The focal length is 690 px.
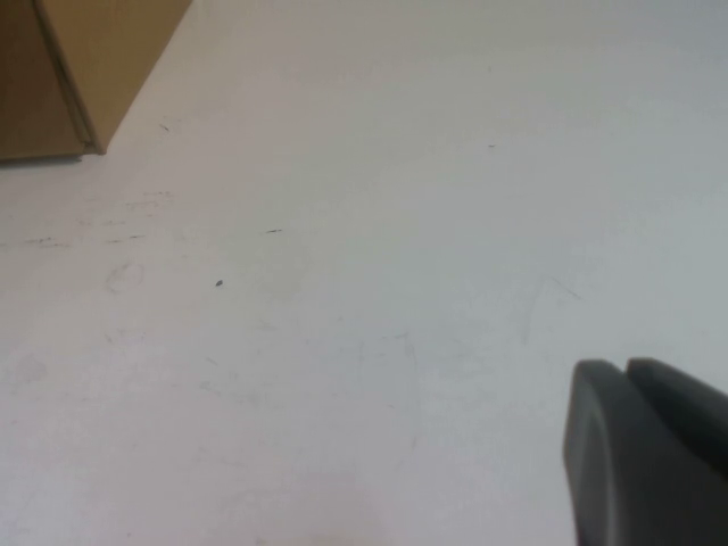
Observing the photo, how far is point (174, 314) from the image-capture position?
13.65 inches

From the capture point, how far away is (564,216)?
37.5 cm

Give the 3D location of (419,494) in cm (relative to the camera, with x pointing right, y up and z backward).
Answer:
(2.4, -8.0, -25.7)

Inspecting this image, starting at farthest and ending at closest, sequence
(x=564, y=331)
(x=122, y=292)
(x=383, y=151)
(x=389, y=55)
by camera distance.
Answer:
(x=389, y=55)
(x=383, y=151)
(x=122, y=292)
(x=564, y=331)

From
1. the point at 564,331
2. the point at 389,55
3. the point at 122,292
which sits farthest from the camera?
the point at 389,55

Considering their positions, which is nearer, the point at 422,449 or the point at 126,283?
the point at 422,449

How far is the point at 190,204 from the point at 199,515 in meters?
0.217

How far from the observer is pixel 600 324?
0.312 m

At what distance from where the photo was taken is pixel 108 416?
0.986 feet

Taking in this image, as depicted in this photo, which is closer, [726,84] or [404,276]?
[404,276]

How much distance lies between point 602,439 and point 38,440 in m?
0.280

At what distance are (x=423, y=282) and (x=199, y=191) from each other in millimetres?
168

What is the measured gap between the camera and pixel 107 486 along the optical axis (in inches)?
10.76

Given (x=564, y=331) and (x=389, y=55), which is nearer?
(x=564, y=331)

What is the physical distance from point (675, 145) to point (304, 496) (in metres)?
0.310

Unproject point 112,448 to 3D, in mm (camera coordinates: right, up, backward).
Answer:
(-101, -70, -287)

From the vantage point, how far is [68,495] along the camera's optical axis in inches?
10.70

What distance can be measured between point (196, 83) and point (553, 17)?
0.993 ft

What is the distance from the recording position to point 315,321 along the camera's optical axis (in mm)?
333

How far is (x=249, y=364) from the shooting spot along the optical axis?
31.5 cm

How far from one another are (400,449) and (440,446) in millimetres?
16

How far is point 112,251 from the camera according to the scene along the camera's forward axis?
393 millimetres

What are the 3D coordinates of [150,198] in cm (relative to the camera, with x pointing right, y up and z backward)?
(-12.8, 5.2, -43.2)
